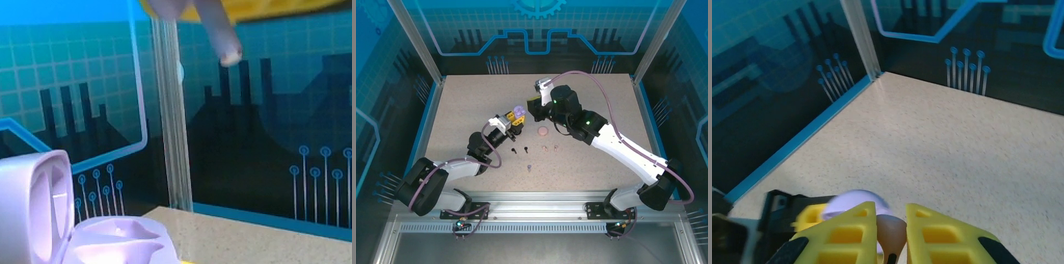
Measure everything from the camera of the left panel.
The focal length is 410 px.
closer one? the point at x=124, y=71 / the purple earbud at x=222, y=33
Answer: The purple earbud at x=222, y=33
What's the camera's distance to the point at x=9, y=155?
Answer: 59.8 centimeters
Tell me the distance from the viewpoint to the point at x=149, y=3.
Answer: 10.2 centimeters
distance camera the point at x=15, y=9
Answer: 60.1 centimeters
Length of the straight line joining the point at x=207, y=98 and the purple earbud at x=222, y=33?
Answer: 77.0 centimeters
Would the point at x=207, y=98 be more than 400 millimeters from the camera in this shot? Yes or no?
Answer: Yes
